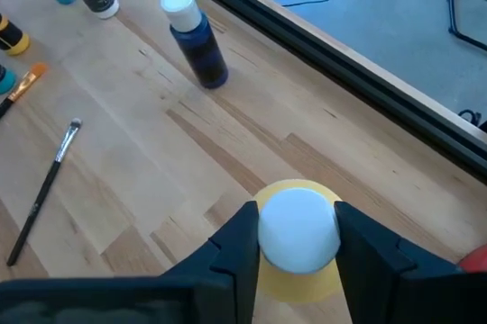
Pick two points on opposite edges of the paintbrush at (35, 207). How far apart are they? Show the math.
Real span ≈ 15.7 cm
Edges: (8, 265), (78, 119)
Span in pixels = √((78 - 8)² + (265 - 119)²) = 162 px
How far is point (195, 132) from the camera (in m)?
0.302
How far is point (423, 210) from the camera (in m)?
0.252
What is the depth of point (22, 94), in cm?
34.6
